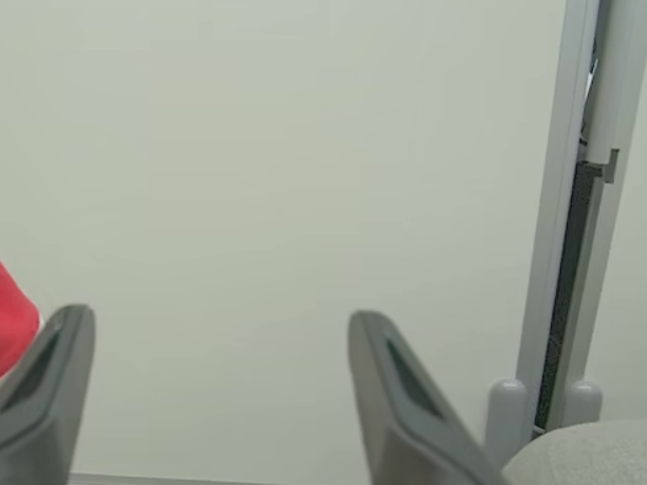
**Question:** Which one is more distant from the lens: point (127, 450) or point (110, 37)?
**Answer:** point (127, 450)

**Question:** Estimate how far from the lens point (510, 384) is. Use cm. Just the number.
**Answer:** 76.9

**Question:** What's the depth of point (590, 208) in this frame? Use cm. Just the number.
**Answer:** 71.7

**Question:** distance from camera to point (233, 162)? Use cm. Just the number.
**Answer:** 69.1

